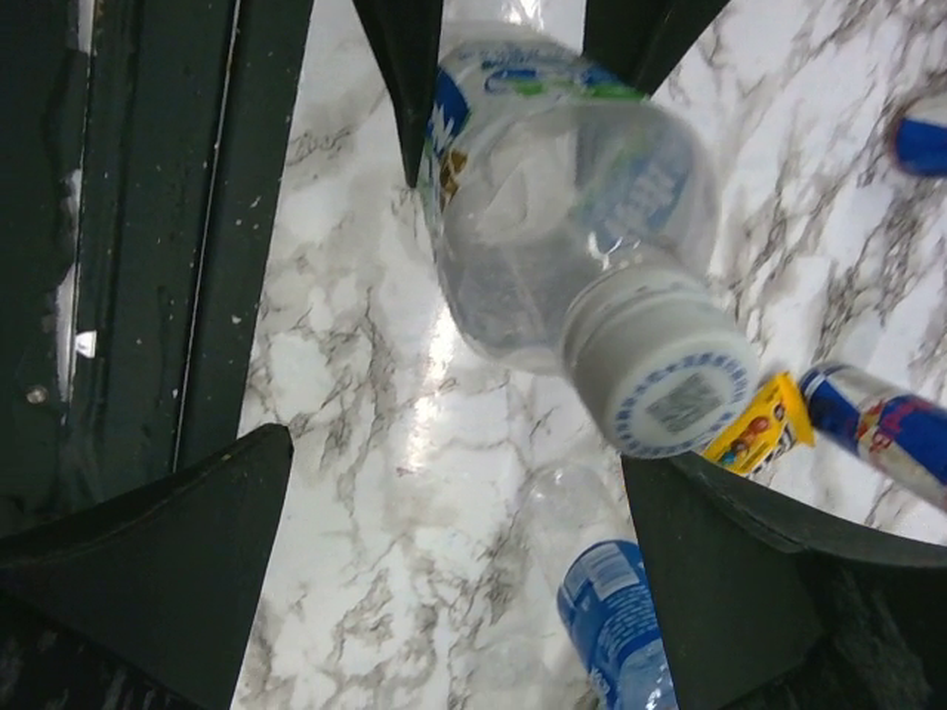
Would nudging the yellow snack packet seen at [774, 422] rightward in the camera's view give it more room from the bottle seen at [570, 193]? Yes.
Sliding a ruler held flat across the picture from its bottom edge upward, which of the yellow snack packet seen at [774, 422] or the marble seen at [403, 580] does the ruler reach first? The marble.
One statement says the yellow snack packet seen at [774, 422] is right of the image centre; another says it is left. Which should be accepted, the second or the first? The first.
